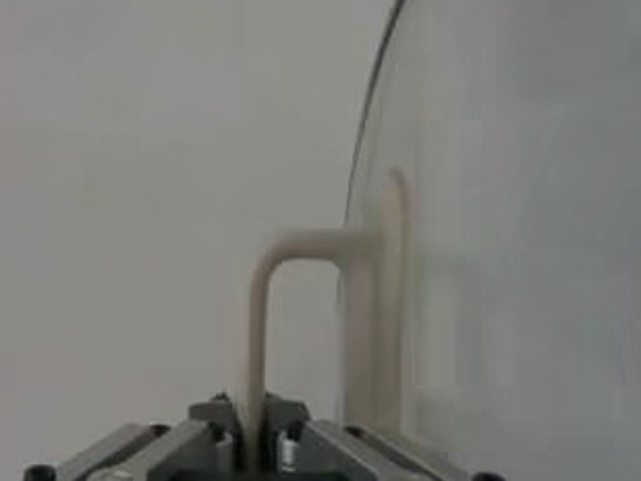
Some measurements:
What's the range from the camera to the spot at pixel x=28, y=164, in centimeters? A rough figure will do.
50cm
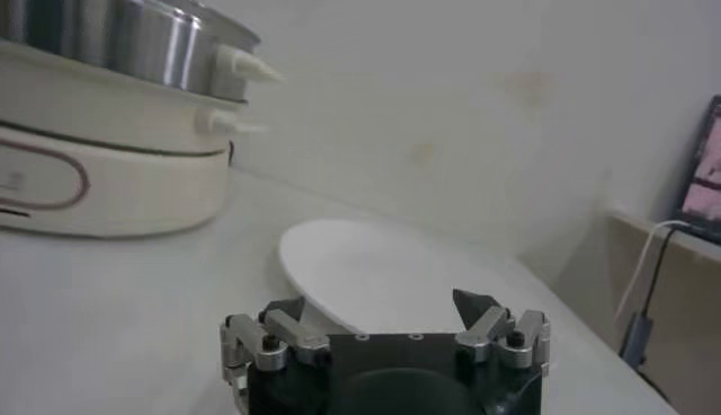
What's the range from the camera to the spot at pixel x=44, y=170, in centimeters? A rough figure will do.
29cm
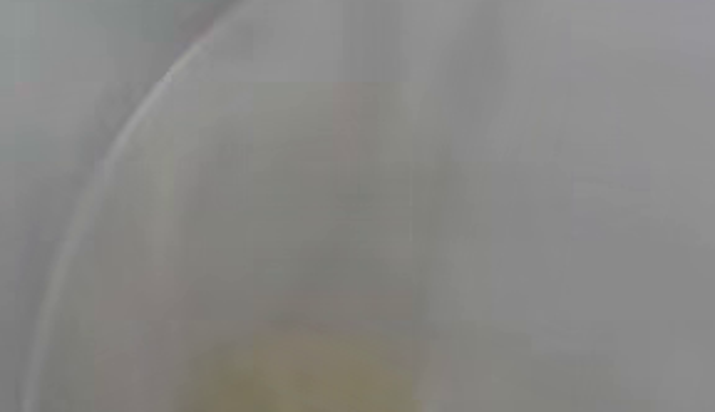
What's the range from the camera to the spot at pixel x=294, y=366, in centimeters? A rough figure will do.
25cm
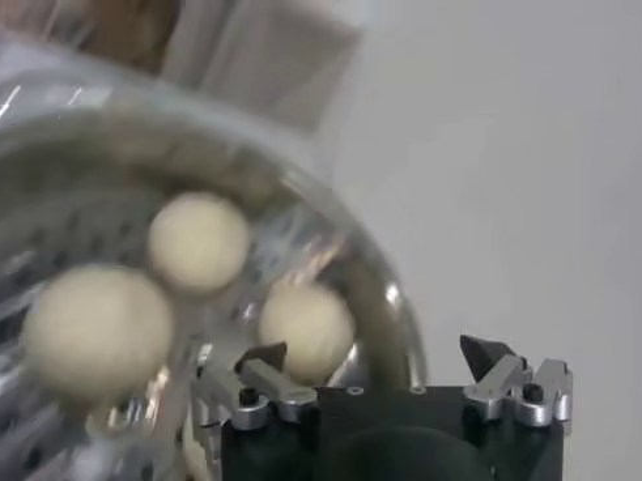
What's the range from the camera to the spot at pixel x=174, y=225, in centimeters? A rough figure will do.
32cm
